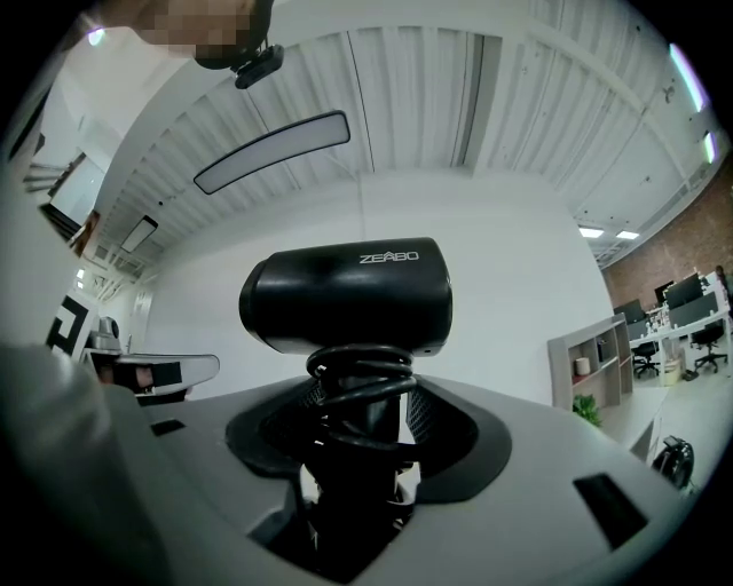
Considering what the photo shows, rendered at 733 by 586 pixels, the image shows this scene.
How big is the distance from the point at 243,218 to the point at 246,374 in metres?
1.53

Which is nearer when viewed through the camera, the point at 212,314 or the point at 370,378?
the point at 370,378

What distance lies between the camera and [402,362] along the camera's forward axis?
0.09m

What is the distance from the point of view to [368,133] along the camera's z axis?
3.471ft

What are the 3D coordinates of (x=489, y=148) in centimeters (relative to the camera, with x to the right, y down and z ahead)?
(94.1, -109.8, 93.9)

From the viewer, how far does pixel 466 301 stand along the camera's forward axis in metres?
0.88

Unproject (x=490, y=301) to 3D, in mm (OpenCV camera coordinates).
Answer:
(695, 62, 857)

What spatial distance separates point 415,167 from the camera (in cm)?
136.3

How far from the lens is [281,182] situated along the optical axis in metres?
1.40

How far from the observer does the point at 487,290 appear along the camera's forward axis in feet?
2.89

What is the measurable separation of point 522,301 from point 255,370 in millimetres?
1675

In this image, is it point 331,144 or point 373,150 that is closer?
point 331,144

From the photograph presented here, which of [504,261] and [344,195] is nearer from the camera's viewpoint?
[504,261]

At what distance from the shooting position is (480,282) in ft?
2.97

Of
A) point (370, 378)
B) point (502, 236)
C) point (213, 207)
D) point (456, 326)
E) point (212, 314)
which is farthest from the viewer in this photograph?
point (213, 207)

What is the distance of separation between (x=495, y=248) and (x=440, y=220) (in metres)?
0.42

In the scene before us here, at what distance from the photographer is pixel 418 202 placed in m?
1.19

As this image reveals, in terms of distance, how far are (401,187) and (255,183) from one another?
137.5cm

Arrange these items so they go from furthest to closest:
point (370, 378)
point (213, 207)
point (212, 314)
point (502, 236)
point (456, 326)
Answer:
point (213, 207)
point (212, 314)
point (502, 236)
point (456, 326)
point (370, 378)

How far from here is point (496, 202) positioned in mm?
1102

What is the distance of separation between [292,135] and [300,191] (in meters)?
0.76

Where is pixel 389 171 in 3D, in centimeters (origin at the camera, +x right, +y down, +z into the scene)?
(20.6, -108.8, 138.7)

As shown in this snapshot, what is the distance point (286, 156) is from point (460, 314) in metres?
1.40
